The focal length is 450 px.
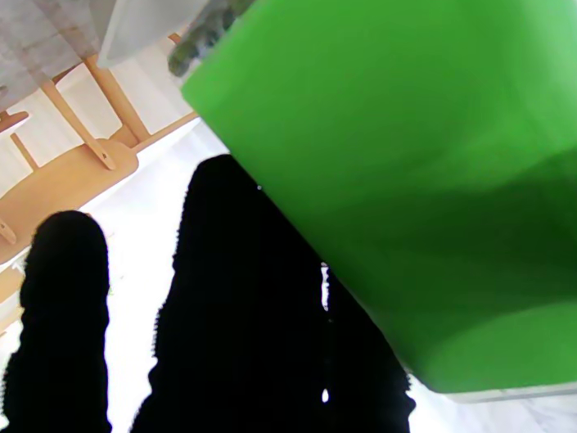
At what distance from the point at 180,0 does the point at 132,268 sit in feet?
0.832

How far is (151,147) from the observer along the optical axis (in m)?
0.472

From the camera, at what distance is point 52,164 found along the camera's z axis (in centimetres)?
44.3

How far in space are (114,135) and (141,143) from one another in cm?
2.8

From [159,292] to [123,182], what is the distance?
0.119 m

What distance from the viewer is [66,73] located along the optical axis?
0.459 metres

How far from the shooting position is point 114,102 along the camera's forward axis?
1.547ft

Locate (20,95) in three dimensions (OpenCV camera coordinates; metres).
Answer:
(-0.263, -0.119, 0.434)

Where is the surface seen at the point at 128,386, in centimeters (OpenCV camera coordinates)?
(-15.5, 16.5, 42.0)

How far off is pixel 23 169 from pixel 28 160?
0.43 inches

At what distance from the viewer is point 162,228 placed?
458 mm

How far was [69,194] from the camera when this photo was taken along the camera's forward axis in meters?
0.439

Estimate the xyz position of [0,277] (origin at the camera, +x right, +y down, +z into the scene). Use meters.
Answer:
(-0.273, 0.057, 0.410)

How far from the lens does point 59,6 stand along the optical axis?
0.322 meters

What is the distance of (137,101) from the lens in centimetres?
48.0

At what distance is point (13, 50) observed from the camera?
337 mm
